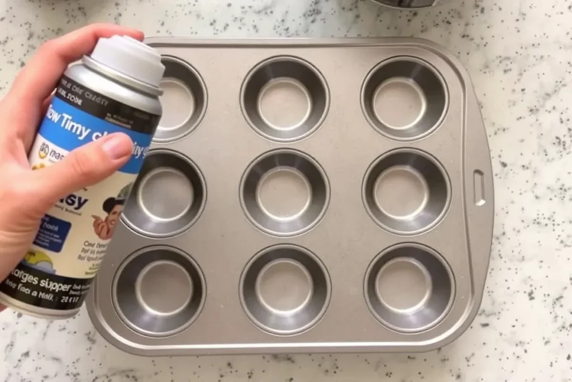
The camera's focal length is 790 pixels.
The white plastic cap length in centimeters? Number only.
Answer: 4.3
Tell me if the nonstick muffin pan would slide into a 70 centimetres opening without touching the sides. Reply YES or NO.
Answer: YES
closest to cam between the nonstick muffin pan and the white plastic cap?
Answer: white plastic cap
